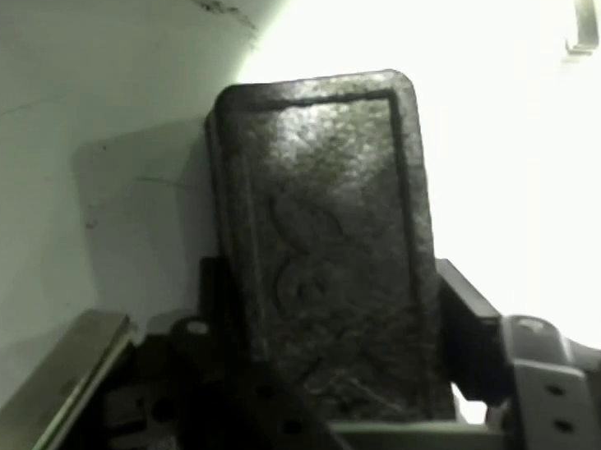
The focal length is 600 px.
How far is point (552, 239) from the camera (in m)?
0.187
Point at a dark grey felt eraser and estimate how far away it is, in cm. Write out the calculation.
Pixel: (325, 227)
Edge pixels: (229, 265), (433, 241)
Apparent span = √((433 - 229)² + (265 - 241)²) = 205 px
True span ≈ 5.0 cm
Distance from the camera = focal length × true span / apparent span = 600 × 5.0 / 205 = 14.6 cm
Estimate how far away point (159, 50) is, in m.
0.186
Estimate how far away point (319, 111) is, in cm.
15.3
